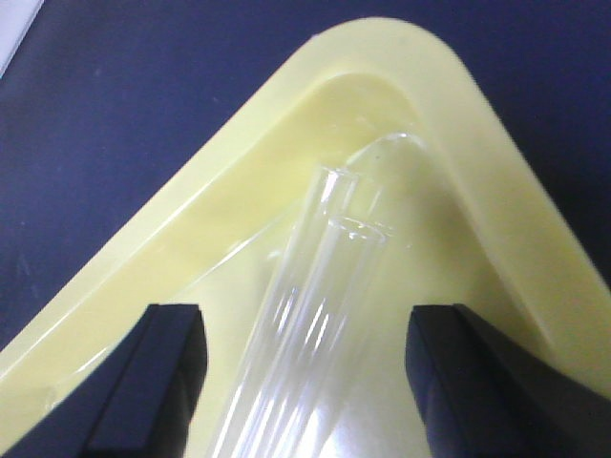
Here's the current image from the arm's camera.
Depth to the point at (x=310, y=380), please. Measure in cm. Digits only.
Answer: 15.1
is the point at (x=31, y=298) behind the point at (x=113, y=98) depth-wise
Answer: Yep
The point at (x=292, y=104) and the point at (x=113, y=98): distance in cm? Digits only.
Answer: 17.6
Using depth, how far is the point at (x=31, y=298) from the point at (x=157, y=372) in cm? Digits only.
Answer: 30.0
Which is nearer to us in this shot, the point at (x=270, y=238) or the point at (x=157, y=372)?
Answer: point at (x=157, y=372)
distance camera the point at (x=292, y=104)
Measure in cm. Digits only.
Answer: 12.9
